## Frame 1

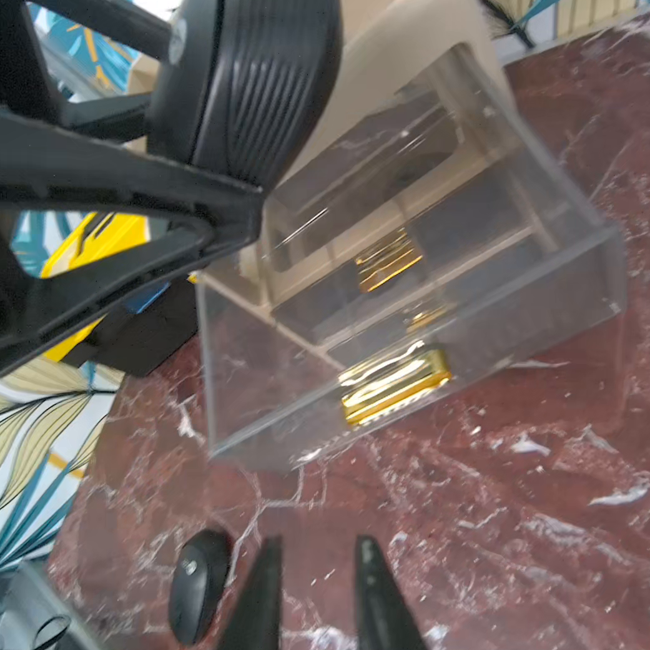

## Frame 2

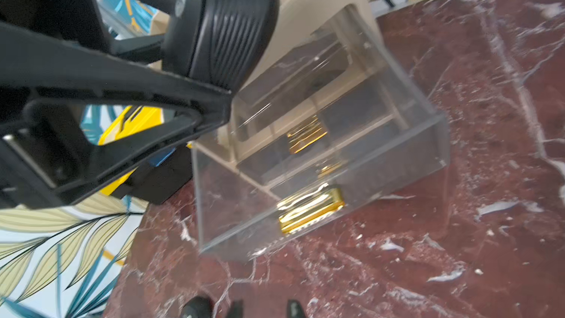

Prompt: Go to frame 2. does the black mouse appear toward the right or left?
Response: left

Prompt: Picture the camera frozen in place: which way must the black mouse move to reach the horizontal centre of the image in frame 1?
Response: right

